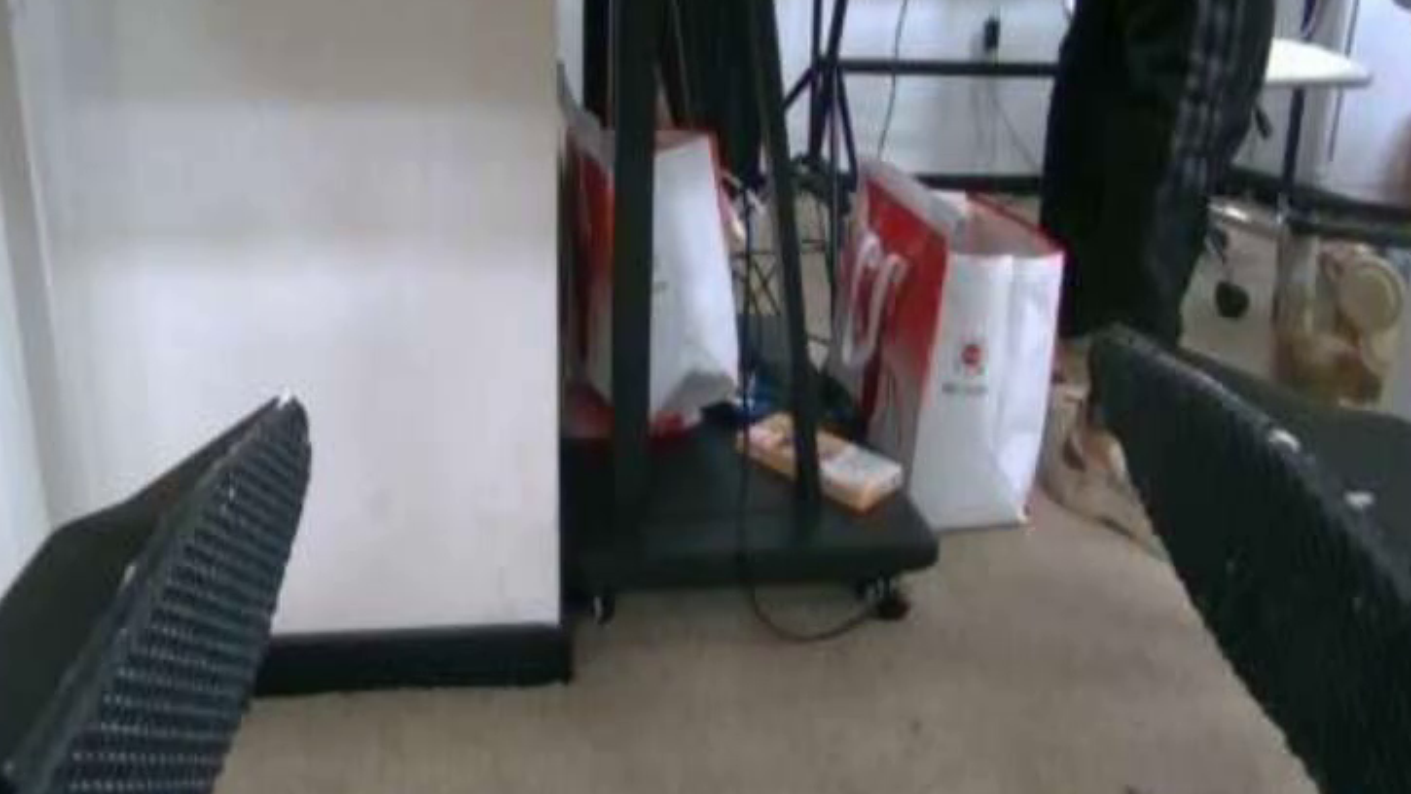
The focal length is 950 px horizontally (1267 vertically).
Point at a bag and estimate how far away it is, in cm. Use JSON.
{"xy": [948, 294], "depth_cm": 112.5}
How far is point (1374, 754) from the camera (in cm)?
7.4
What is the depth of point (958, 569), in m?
1.14
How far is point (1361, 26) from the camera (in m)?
2.73
